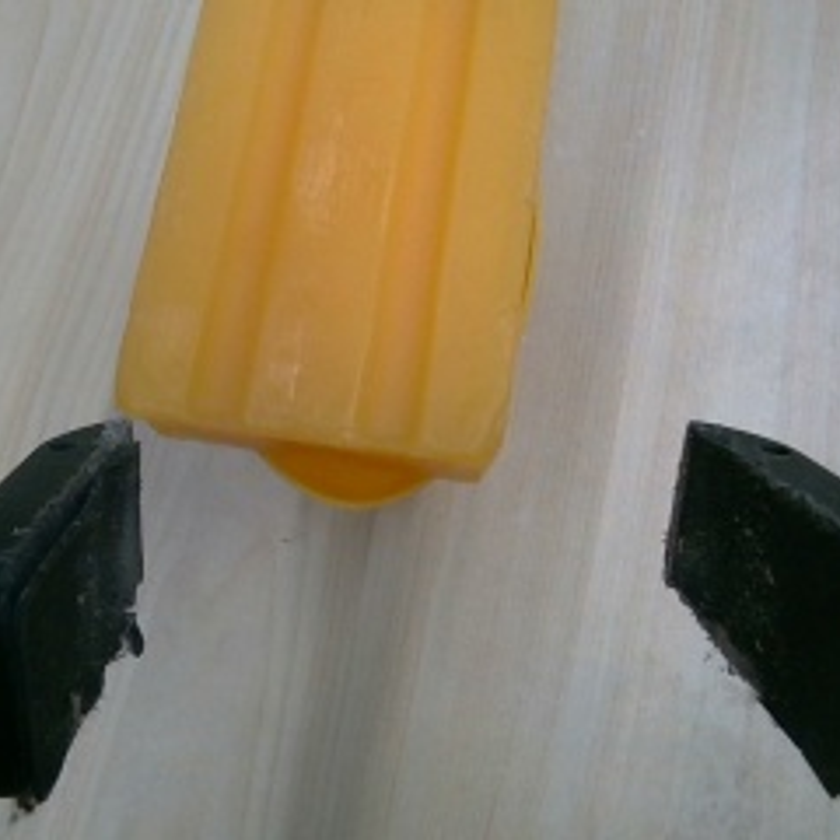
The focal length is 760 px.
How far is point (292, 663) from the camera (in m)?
0.207
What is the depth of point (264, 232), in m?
0.137
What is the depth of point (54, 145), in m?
0.250
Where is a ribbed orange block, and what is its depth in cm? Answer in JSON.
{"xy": [327, 320], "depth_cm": 13.3}
